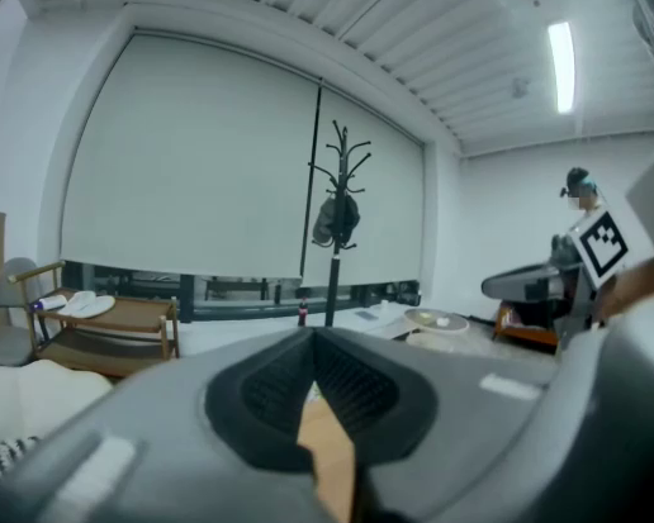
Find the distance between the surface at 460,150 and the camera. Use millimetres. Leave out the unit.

2493

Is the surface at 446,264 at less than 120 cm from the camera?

no

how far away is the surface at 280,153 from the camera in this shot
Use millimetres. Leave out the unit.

1235

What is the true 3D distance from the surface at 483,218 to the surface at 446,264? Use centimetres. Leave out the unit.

105.5

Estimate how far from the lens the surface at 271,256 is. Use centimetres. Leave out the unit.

132.5

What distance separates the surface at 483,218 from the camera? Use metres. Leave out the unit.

2.540

